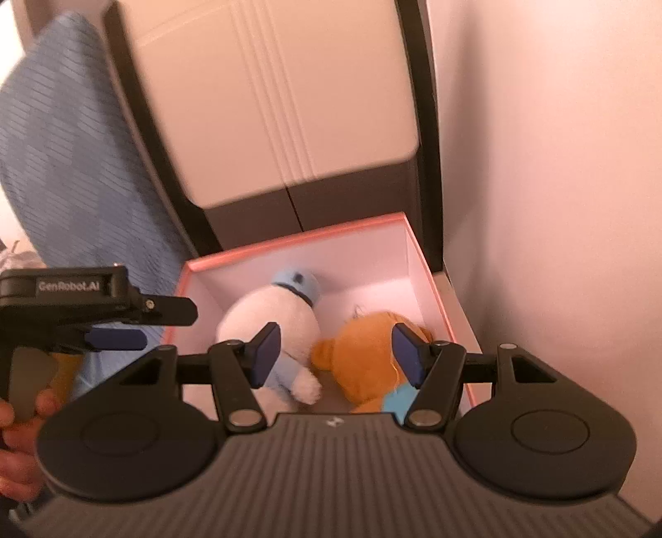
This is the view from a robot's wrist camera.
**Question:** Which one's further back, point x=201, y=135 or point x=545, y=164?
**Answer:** point x=201, y=135

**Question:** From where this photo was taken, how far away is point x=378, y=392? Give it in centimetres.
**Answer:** 23.2 centimetres

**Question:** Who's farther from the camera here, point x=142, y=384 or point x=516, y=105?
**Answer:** point x=516, y=105

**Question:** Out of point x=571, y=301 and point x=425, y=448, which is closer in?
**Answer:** point x=425, y=448

